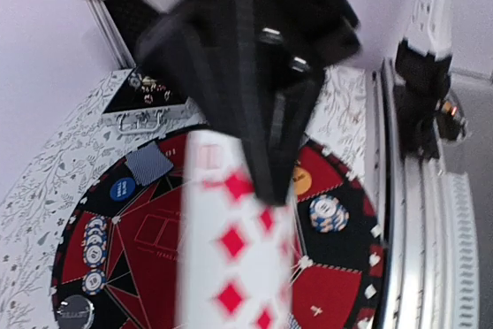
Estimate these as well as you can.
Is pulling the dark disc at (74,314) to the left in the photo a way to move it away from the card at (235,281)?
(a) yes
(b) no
(a) yes

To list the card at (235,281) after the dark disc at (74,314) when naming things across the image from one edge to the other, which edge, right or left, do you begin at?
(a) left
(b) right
(a) left

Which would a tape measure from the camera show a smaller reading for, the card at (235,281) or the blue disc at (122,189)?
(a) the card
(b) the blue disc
(a) the card

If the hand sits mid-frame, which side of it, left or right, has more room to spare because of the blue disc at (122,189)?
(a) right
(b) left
(a) right

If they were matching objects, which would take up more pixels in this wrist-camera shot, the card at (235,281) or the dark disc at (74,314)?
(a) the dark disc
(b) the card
(b) the card

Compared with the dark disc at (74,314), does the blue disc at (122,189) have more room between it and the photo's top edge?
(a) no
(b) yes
(a) no

